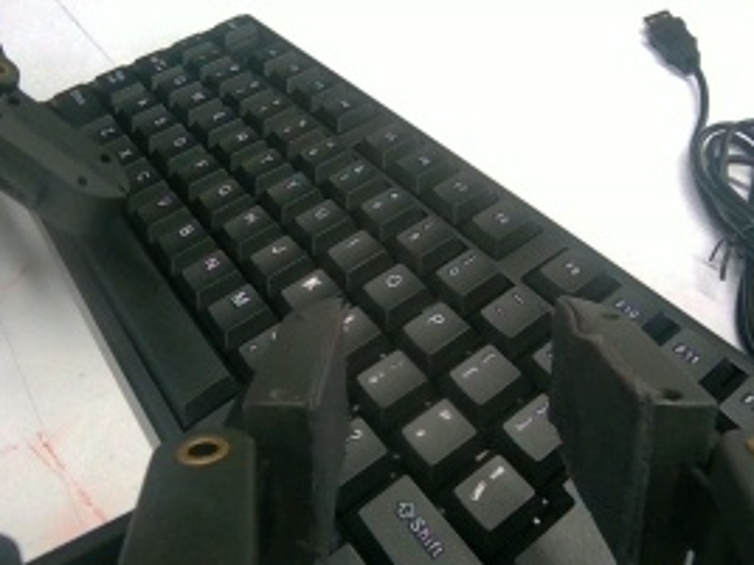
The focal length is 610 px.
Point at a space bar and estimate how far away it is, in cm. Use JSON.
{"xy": [195, 380], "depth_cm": 16.1}
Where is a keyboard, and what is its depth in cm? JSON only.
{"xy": [302, 203], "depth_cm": 20.1}
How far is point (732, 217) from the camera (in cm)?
20.2
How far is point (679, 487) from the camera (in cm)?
7.3
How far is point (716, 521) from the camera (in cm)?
6.8
